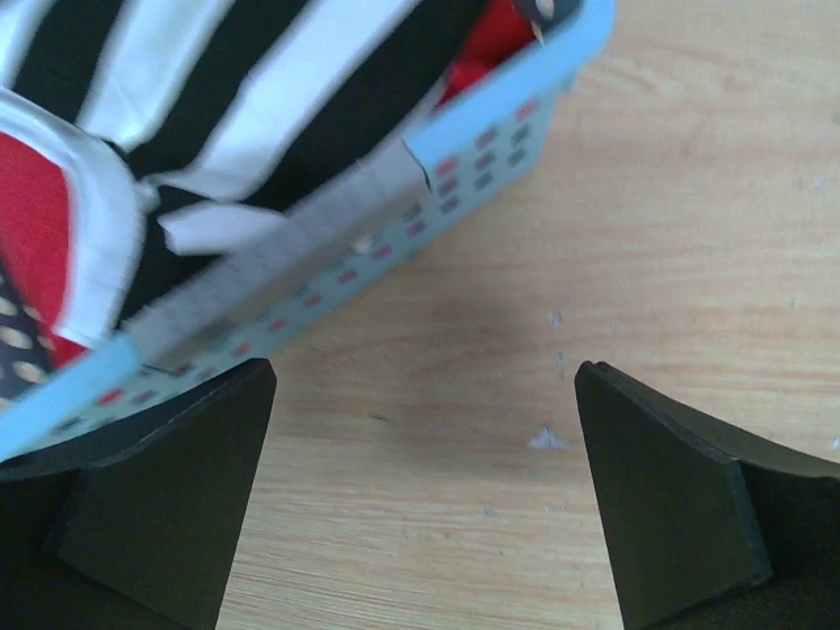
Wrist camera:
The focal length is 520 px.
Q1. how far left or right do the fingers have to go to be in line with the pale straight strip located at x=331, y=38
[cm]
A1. 1.6 left

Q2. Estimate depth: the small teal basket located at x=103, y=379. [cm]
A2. 11.8

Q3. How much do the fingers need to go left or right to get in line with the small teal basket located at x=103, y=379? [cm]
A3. 6.7 left

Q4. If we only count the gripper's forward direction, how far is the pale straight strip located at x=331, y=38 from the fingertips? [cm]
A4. 5.4

